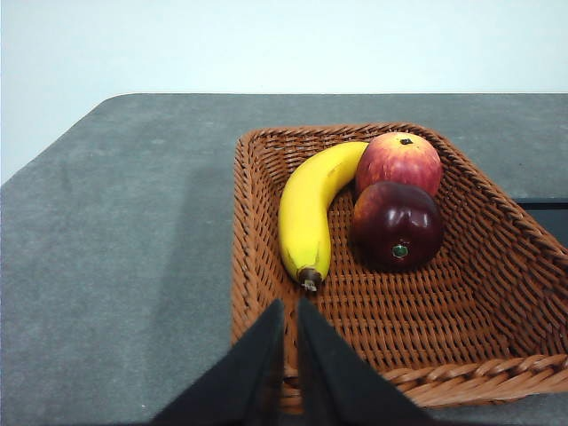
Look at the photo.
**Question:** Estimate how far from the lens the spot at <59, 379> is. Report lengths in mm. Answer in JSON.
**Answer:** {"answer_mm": 236}

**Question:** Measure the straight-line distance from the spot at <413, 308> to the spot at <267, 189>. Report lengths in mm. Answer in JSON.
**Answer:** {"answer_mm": 159}

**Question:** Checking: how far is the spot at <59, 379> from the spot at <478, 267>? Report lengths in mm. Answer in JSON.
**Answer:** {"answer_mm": 279}

